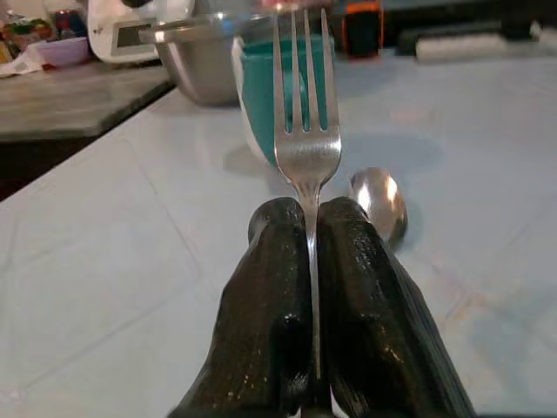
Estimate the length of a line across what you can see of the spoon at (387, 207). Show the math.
True size: about 5.1 cm
Endpoints: (357, 171), (406, 230)
Apparent size = sqrt((406 - 357)^2 + (230 - 171)^2) = 77 px
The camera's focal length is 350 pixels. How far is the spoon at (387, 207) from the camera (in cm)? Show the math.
Depth = focal length * true size / apparent size = 350 * 5.1 / 77 = 23.2 cm
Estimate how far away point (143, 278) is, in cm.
21.3
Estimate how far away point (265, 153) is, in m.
0.288
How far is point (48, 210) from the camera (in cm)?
30.1
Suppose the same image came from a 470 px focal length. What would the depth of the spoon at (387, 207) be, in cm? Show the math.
Depth = focal length * true size / apparent size = 470 * 5.1 / 77 = 31.1 cm
